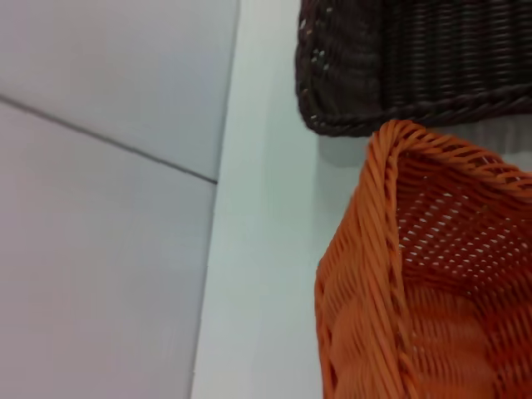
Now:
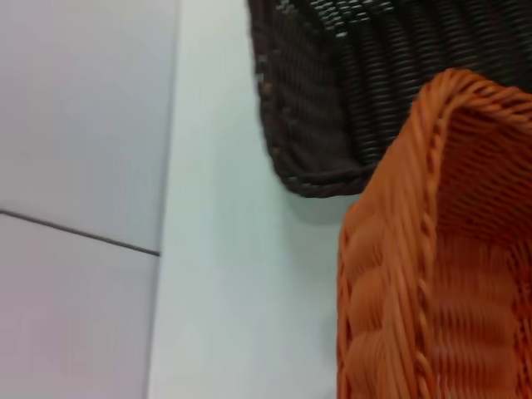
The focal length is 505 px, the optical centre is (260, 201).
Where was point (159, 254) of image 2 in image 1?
[216, 182]
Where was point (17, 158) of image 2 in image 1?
[103, 92]
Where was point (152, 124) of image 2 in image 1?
[214, 68]
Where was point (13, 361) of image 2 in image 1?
[102, 253]
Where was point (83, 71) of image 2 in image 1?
[156, 19]
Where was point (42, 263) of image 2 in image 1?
[124, 180]
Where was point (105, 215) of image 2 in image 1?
[173, 145]
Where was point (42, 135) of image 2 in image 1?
[123, 74]
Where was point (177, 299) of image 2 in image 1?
[233, 221]
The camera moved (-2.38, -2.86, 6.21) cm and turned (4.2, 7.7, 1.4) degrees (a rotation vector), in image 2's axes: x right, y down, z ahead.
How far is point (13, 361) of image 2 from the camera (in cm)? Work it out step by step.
Same point in image 1: (102, 253)
Lens distortion: small
With the camera's turn undone = (102, 253) rotated by (-4.2, -7.7, -1.4) degrees = (23, 300)
Disparity in y = 300 - 361 = -61 px
Pixels from centre = 300 - 201 = 99 px
Depth = (focal length * move down - pixels from centre * move ahead) / disparity = (505 * (-2.86) - 99 * 6.21) / (-61) = (-1444.3 - 614.79) / (-61) = -2059.09 / (-61) = 33.8 cm
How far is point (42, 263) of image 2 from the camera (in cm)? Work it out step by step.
Same point in image 1: (124, 180)
Lens distortion: small
With the camera's turn undone = (124, 180) rotated by (-4.2, -7.7, -1.4) degrees = (48, 221)
Disparity in y = 221 - 263 = -42 px
Pixels from centre = 221 - 201 = 20 px
Depth = (focal length * move down - pixels from centre * move ahead) / disparity = (505 * (-2.86) - 20 * 6.21) / (-42) = (-1444.3 - 124.2) / (-42) = -1568.5 / (-42) = 37.3 cm
